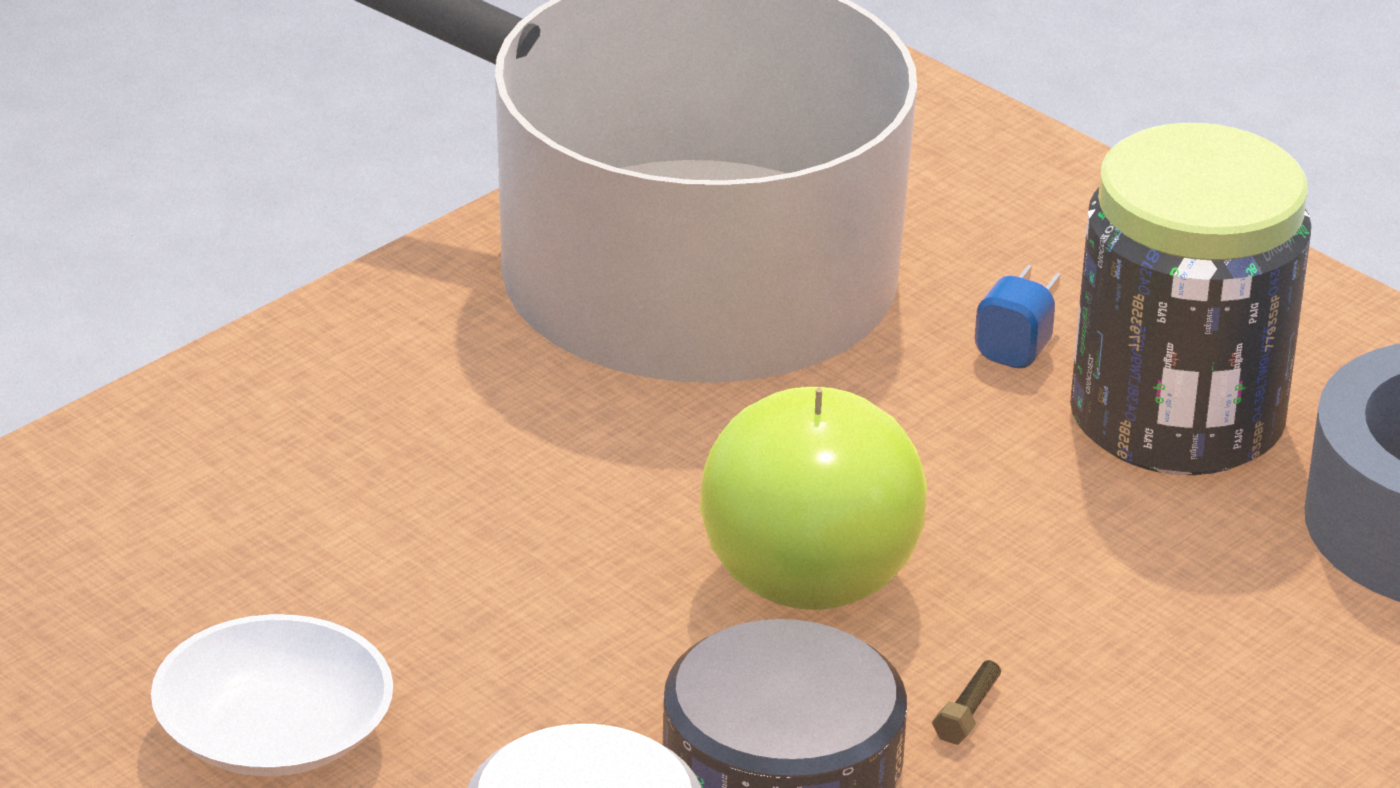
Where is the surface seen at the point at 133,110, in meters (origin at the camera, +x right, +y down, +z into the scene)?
(-0.490, -0.245, 3.579)

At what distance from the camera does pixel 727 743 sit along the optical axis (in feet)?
4.644

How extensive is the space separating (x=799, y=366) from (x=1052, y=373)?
102 millimetres

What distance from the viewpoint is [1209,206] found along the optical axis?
155.5 centimetres

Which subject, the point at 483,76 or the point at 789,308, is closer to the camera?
the point at 789,308

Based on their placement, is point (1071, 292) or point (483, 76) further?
point (483, 76)

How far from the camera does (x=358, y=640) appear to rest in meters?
1.480

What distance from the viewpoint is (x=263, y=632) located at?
148.9 cm

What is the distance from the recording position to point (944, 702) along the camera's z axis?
149.2cm

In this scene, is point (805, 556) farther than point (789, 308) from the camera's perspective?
No

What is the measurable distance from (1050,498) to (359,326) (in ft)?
0.964

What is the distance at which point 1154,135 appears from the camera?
1.595 meters

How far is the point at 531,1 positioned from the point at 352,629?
2.278m

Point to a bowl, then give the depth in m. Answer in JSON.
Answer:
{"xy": [272, 694], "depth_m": 1.479}

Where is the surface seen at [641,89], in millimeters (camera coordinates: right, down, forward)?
(-25, -129, 1758)

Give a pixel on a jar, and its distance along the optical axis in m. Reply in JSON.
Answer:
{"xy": [1191, 298], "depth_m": 1.556}

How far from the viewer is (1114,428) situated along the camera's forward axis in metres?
1.603

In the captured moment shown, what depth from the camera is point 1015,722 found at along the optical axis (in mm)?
1484

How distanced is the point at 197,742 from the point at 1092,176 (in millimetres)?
529
